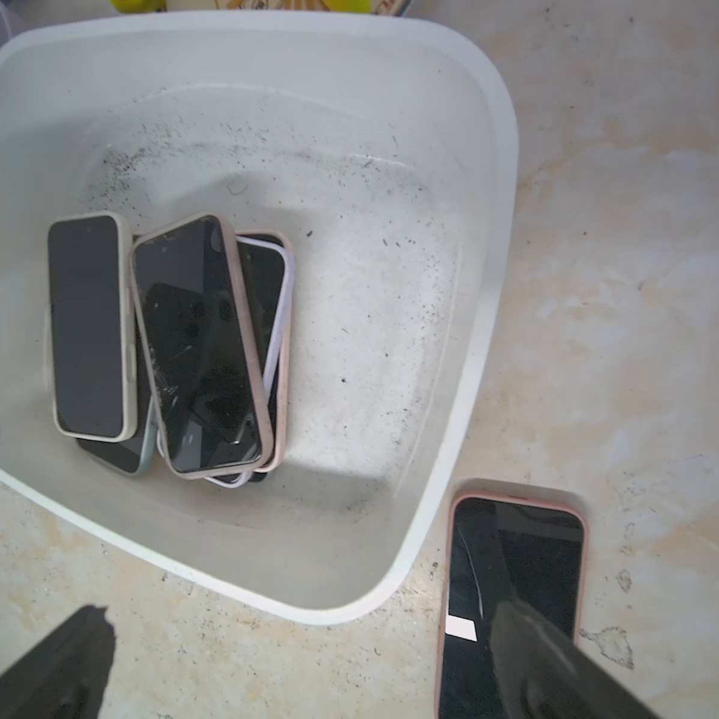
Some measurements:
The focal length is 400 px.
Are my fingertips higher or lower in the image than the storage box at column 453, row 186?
In the image, the fingertips appear lower than the storage box at column 453, row 186.
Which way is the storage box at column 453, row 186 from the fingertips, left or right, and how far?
Close to 8.5 cm to the right.
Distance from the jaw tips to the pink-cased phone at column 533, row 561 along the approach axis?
Approximately 10.4 cm.
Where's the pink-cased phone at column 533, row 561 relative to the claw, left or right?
Pretty sure it's right.
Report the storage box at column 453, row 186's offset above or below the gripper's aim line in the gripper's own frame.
Move 7.6 cm up.
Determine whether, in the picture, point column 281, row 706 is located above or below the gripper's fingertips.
In the picture, point column 281, row 706 is below the gripper's fingertips.
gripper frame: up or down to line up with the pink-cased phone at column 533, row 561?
Shift down.
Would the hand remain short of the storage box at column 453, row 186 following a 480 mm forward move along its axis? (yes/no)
No.
